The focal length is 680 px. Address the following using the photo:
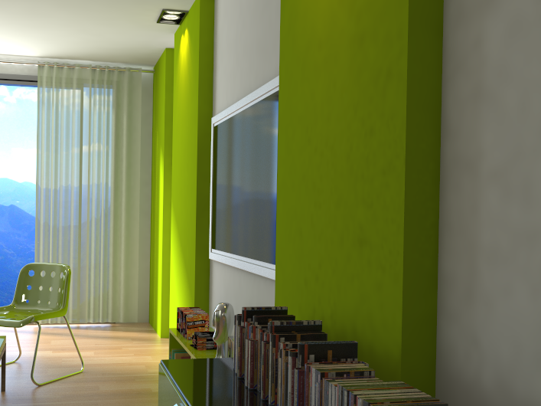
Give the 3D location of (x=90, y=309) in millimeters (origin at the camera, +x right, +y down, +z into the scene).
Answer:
(-1800, 1061, 6668)

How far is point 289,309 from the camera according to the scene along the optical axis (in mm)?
2674

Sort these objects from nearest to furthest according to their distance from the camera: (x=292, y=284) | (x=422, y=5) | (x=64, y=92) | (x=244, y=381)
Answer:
1. (x=422, y=5)
2. (x=244, y=381)
3. (x=292, y=284)
4. (x=64, y=92)

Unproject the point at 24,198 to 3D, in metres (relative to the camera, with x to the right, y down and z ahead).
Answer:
(-4.61, -0.08, 12.42)

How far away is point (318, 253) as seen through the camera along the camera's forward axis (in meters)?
2.39

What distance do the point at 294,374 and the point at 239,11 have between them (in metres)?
2.73

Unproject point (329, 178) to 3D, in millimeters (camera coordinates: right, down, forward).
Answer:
(197, -83, 2312)

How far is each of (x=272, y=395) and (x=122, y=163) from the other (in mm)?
5116

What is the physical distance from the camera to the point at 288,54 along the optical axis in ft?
9.08

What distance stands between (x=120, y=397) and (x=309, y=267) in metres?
2.17

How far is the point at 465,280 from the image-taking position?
1716 mm

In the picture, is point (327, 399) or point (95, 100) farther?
point (95, 100)

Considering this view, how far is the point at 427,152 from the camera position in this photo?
6.01 ft

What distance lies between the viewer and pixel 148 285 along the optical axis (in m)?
6.95

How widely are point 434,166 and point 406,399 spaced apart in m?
0.69

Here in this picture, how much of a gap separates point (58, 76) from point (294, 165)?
4635 millimetres

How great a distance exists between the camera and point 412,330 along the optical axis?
182 cm

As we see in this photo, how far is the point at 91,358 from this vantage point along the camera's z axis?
5.14 meters

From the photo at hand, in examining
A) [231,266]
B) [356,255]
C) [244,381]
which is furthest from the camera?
[231,266]

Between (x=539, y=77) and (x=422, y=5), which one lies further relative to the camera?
(x=422, y=5)

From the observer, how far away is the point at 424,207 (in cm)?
183

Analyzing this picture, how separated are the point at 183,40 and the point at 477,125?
12.7 ft

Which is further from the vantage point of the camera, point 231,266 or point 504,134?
point 231,266
